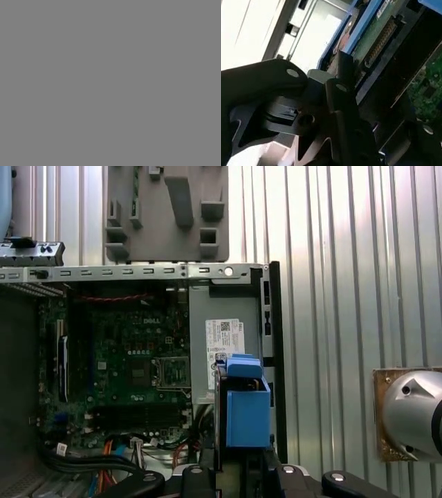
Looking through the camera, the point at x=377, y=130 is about 14 centimeters away.
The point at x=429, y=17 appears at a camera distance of 12 centimeters.
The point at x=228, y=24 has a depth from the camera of 47 centimeters.
